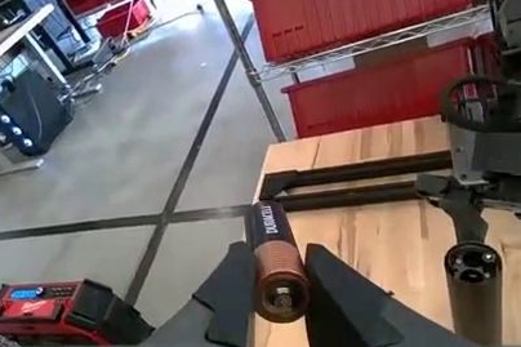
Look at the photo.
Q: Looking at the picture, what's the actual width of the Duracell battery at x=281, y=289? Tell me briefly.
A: Approximately 1.0 cm.
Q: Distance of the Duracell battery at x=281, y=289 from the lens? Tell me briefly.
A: Around 9.2 cm.
